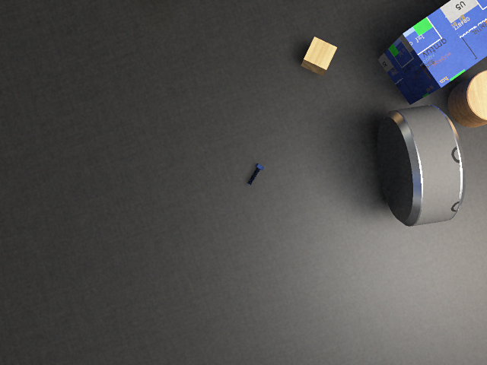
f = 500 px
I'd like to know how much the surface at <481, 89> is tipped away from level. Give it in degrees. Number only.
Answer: 0
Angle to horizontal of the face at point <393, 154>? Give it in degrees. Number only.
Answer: 90
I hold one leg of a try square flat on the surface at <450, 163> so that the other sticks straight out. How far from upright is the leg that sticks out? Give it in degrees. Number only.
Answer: 2
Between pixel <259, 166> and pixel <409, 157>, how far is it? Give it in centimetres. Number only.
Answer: 12.1
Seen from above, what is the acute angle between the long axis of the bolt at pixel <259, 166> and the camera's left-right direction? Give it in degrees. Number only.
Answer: 59
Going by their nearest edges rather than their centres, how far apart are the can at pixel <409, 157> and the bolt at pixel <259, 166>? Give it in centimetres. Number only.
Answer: 9.1
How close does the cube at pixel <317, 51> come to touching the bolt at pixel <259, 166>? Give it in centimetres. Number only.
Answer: 8.8
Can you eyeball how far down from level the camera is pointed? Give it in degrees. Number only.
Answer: 88
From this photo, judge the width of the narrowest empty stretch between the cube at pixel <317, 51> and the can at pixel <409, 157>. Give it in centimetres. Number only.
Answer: 5.8
